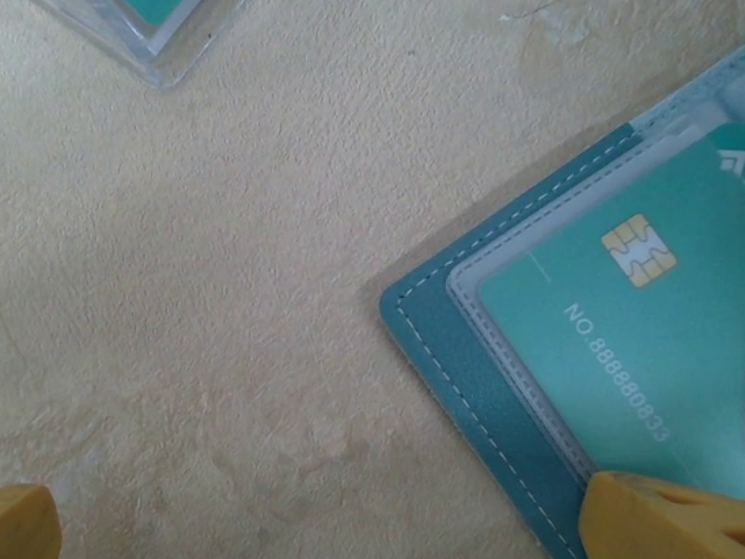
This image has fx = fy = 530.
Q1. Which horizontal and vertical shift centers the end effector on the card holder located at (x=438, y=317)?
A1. Shift 2.3 cm right and 2.7 cm up.

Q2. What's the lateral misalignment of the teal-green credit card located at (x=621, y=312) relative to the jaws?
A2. I'd say 5.4 cm right.

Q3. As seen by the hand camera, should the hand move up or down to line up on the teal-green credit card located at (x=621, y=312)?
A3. That's a move up.

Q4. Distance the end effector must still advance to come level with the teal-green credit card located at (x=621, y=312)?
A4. 1.4 cm forward.

